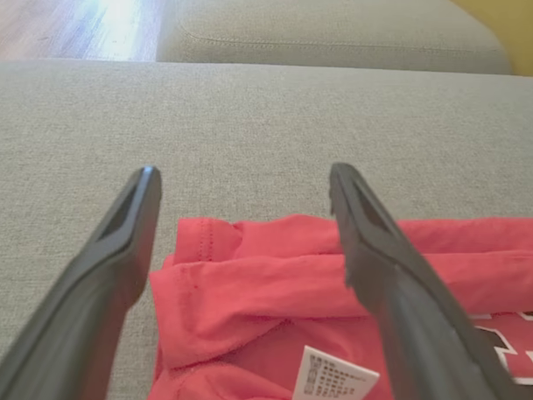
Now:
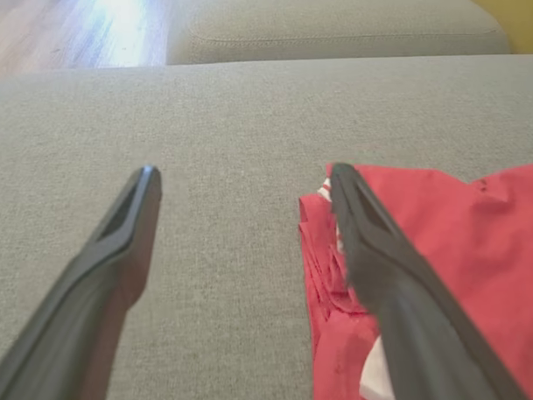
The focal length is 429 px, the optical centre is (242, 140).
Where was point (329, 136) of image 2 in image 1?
[325, 151]
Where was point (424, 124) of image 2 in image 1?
[428, 145]
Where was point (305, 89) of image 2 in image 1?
[302, 98]
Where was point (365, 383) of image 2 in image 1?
out of view
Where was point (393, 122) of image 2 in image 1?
[394, 140]
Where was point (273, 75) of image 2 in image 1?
[268, 81]
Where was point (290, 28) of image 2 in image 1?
[287, 32]
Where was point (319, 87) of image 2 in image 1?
[317, 97]
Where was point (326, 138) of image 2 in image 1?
[322, 154]
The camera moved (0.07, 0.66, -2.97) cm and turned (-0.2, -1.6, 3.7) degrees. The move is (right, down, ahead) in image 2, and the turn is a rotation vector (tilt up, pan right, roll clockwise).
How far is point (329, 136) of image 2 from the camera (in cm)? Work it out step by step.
In image 1: (325, 151)
Lens distortion: small
Without the rotation = (325, 151) rotated by (0.2, 1.6, -3.7) degrees = (338, 144)
Parallax in x = 338 - 329 = 9 px, too small to triangulate
Depth ~ 33.8 cm
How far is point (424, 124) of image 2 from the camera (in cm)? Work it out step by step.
In image 1: (428, 145)
Lens distortion: small
Without the rotation = (428, 145) rotated by (0.2, 1.6, -3.7) degrees = (442, 131)
Parallax in x = 442 - 424 = 18 px
Pixels from centre = 442 - 242 = 200 px
Depth = (focal length * move right - pixels from centre * move ahead) / parallax = (429 * 0.07 - 200 * (-2.97)) / 18 = (30.03 - (-594)) / 18 = 624.03 / 18 = 34.7 cm
